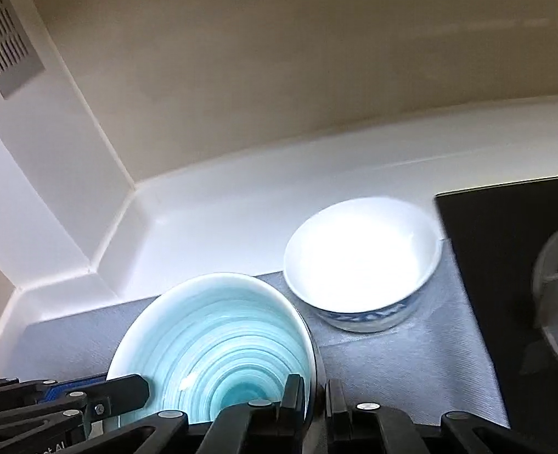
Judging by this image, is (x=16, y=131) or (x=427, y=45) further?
(x=427, y=45)

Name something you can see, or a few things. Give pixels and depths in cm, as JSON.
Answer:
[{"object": "white bowl", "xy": [363, 263], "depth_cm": 33.6}, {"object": "grey mat", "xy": [434, 361], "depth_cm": 26.6}]

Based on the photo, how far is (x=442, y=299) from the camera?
0.291 metres

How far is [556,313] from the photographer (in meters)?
0.240

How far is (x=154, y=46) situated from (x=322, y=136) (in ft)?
0.718

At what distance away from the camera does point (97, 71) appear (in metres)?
0.430

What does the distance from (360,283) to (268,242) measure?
0.139 meters

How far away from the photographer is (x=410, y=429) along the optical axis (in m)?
0.075

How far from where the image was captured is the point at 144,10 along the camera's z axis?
38.4cm

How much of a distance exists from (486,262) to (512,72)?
240 mm

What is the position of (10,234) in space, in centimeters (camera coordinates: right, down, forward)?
(-31.3, -0.3, 40.4)

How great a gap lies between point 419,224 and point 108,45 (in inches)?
15.04

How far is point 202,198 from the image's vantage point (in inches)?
20.71

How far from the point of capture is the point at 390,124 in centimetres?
44.7

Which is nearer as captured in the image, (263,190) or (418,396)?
(418,396)

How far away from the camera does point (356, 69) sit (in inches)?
16.51

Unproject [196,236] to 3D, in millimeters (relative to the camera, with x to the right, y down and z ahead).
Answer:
(-100, 10, 493)

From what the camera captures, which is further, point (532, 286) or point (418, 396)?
point (532, 286)
